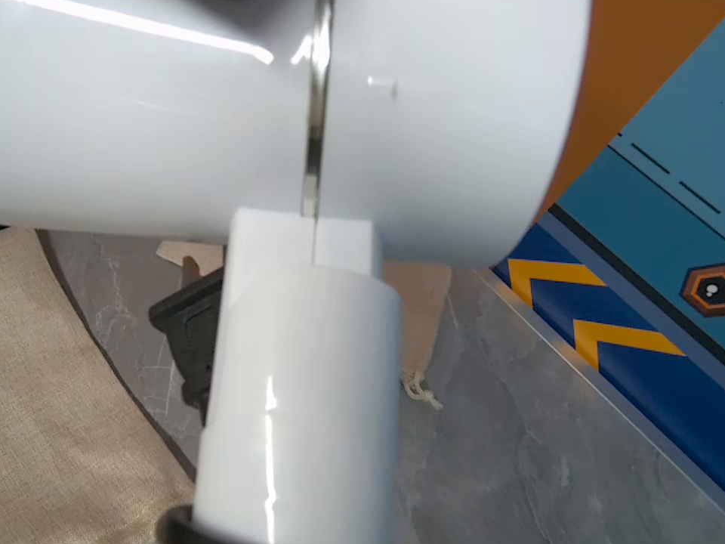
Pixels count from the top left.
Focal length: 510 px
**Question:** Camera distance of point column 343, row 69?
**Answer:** 0.080m.

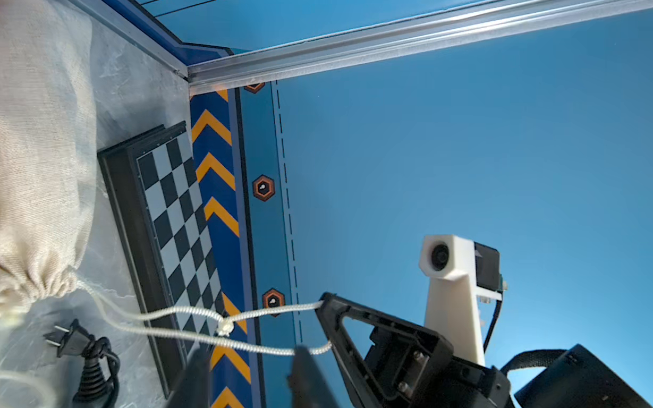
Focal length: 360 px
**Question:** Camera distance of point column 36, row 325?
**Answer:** 0.267m.

